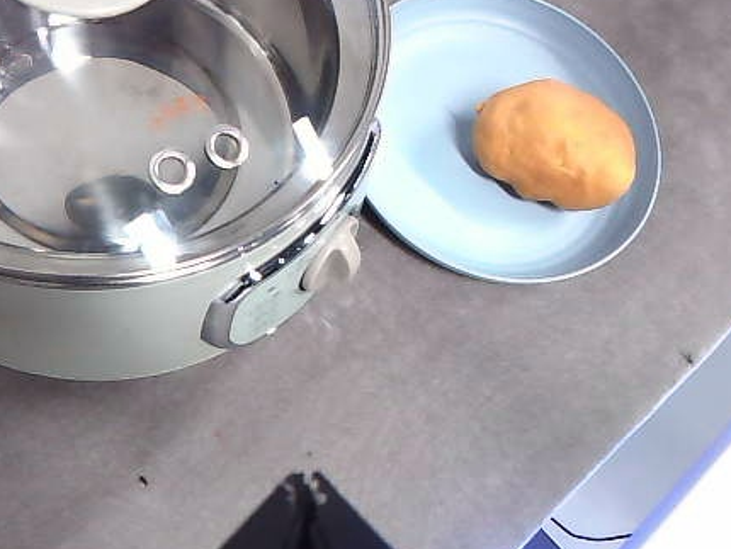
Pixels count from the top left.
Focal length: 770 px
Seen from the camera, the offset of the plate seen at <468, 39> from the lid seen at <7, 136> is 25 centimetres right, 9 centimetres up and 12 centimetres forward.
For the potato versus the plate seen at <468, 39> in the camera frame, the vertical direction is down.
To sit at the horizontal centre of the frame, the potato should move left.
